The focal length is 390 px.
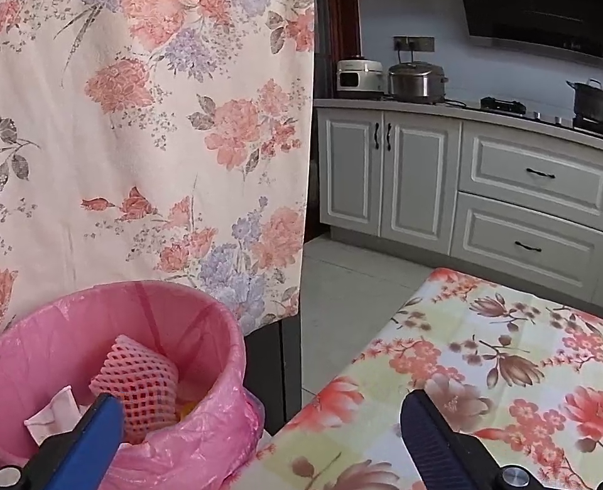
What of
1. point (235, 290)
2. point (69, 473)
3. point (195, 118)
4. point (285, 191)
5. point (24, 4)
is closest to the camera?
point (69, 473)

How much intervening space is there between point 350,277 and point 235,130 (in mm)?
1321

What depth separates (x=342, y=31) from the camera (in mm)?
2173

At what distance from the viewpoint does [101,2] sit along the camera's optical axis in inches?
13.77

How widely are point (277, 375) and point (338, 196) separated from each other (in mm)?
1368

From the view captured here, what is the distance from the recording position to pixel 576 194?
4.268 feet

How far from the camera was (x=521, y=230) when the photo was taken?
151.1 centimetres

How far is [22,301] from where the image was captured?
1.188ft

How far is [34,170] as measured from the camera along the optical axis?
354mm

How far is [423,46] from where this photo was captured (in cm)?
199.9

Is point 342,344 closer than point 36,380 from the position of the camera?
No

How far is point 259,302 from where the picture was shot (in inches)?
27.77

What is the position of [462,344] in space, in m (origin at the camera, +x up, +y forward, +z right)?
(-0.101, 0.381, 0.175)

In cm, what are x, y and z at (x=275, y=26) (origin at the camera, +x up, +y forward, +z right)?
(37.6, 58.6, -3.5)

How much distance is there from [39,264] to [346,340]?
1.161 m

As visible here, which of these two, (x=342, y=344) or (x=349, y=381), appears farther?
(x=342, y=344)

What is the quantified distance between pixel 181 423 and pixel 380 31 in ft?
8.111

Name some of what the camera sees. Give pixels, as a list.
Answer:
- black range hood (543, 0)
